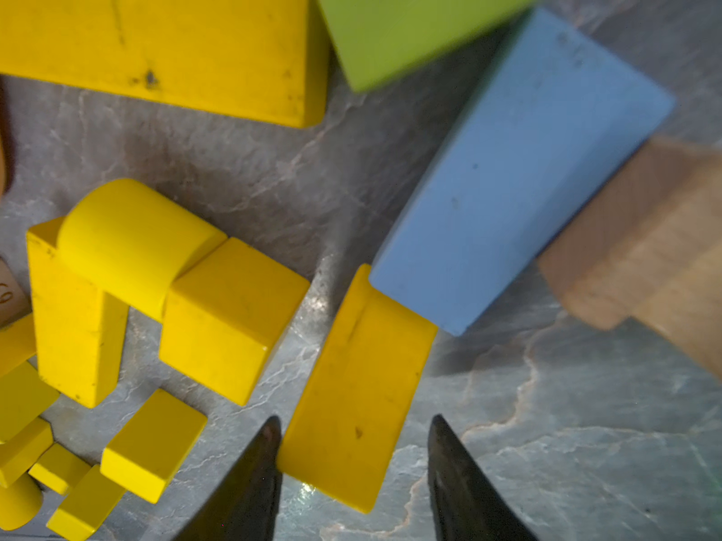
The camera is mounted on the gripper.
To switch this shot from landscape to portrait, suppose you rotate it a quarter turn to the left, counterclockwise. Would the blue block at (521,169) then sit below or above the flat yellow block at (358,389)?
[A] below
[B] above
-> [B]
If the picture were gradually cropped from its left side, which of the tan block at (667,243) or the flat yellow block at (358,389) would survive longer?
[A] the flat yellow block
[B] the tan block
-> [B]
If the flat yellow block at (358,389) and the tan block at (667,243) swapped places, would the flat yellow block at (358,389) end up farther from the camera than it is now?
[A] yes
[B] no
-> [B]
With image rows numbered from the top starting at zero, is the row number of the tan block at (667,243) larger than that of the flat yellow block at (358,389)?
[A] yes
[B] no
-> [B]
